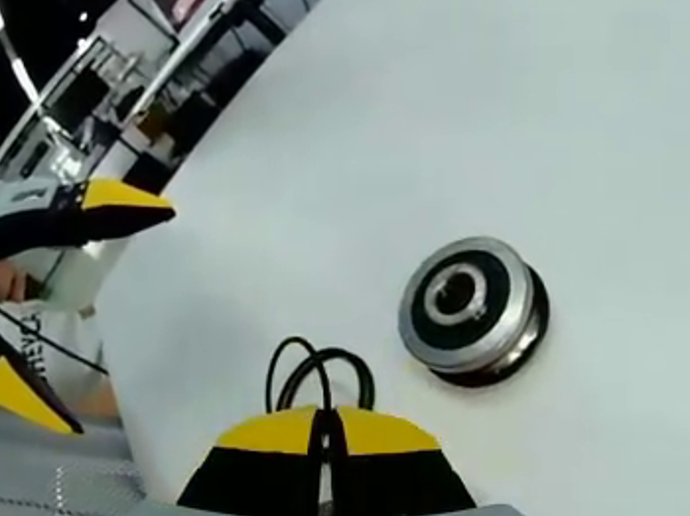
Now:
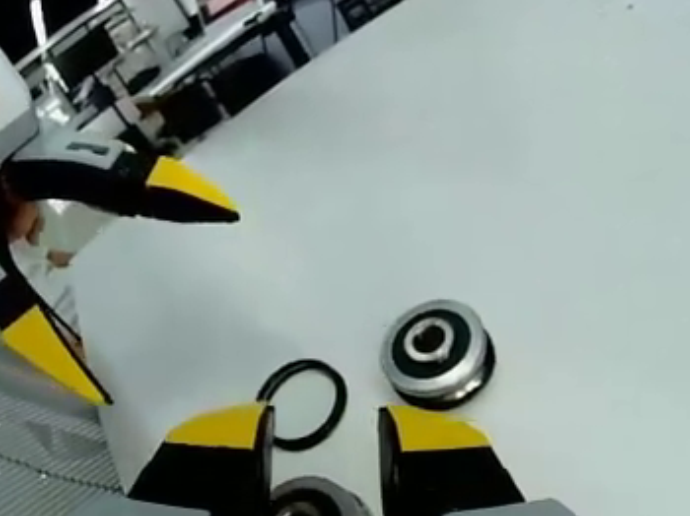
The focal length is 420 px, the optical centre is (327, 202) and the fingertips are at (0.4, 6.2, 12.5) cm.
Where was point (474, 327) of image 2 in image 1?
[510, 264]
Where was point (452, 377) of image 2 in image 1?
[496, 336]
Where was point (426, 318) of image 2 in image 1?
[447, 266]
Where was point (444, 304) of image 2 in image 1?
[466, 244]
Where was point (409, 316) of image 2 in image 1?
[425, 269]
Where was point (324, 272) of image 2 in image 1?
[330, 244]
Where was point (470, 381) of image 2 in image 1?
[523, 336]
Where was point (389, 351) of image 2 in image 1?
[408, 320]
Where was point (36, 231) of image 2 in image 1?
[19, 288]
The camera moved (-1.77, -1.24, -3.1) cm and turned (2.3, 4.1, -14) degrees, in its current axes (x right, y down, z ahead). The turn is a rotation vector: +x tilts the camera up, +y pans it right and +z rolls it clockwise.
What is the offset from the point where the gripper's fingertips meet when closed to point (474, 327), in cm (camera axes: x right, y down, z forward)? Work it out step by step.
Same point in image 1: (510, 264)
Lens distortion: too large to triangulate
Depth ≈ 14.3 cm
Right of the camera ≈ 5.4 cm
Down from the camera ≈ 4.6 cm
From the fingertips = (right, down, depth) - fingertips = (5.4, 4.6, 14.3) - (0.4, 6.2, 12.5) = (5.0, -1.6, 1.8) cm
Between the fingers? no
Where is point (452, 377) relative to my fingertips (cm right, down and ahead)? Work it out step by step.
Same point in image 1: (496, 336)
Lens distortion: too large to triangulate
Depth ≈ 13.5 cm
Right of the camera ≈ 4.4 cm
Down from the camera ≈ 6.2 cm
From the fingertips = (right, down, depth) - fingertips = (4.4, 6.2, 13.5) - (0.4, 6.2, 12.5) = (4.0, 0.0, 1.0) cm
Between the fingers? maybe
